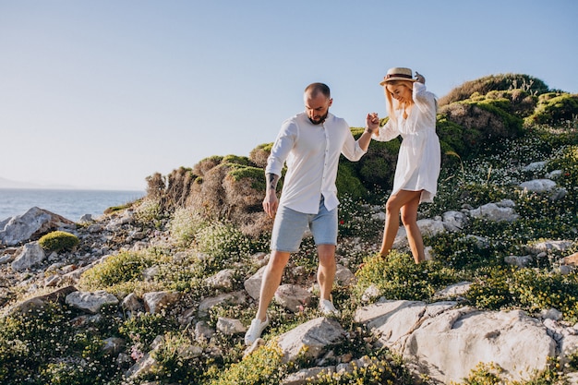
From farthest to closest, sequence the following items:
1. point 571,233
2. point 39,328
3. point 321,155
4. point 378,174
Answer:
point 378,174
point 571,233
point 39,328
point 321,155

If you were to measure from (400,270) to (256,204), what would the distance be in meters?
3.78

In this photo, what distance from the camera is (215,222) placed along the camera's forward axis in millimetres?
8617

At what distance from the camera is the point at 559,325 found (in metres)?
3.90

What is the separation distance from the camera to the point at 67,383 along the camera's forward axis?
15.8ft

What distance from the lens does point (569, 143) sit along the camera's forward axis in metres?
10.8

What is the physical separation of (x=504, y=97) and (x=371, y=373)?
13811mm

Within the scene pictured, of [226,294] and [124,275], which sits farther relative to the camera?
[124,275]

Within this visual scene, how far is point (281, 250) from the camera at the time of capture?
184 inches

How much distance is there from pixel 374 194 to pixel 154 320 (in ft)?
18.1

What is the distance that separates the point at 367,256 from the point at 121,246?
637 centimetres

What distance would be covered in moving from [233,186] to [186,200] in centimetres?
262

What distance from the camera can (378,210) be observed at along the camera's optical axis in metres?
8.61

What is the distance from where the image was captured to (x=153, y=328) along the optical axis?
5.58m

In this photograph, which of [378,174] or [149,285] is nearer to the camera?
[149,285]

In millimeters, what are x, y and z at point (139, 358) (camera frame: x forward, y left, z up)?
(5070, 1764, -1966)

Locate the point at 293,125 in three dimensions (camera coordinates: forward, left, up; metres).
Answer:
(4.63, -0.04, 0.73)

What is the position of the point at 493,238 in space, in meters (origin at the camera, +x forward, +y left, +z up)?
(6.99, -3.34, -0.75)

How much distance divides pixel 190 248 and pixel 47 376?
386cm

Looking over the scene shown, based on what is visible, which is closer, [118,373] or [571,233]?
[118,373]

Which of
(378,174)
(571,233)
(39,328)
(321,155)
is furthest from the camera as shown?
(378,174)

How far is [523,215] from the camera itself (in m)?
7.82

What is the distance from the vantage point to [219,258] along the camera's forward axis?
7.48 metres
